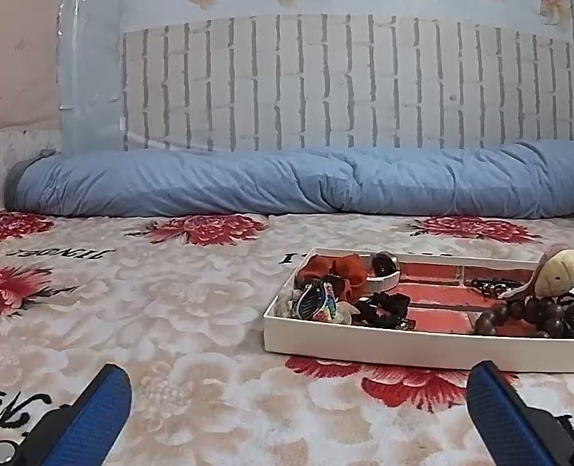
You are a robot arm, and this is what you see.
est. distance pixel <567, 52> to pixel <192, 69> (metres) ... 1.44
shallower of pixel <46, 158> and pixel <192, 69> ... pixel <46, 158>
distance pixel <46, 158> to pixel <398, 349> (metres) ... 1.20
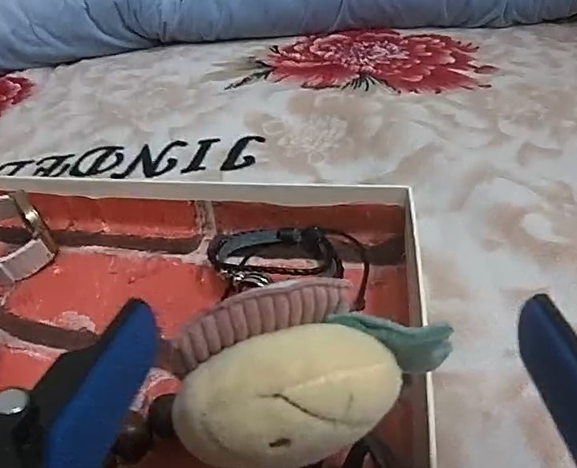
est. distance pixel <423, 128> to pixel <195, 28> (metres) ... 0.43
shallower of pixel <41, 288> and pixel <423, 128> ... pixel <41, 288>
distance pixel <274, 334> to pixel <41, 288> (metres) ... 0.21
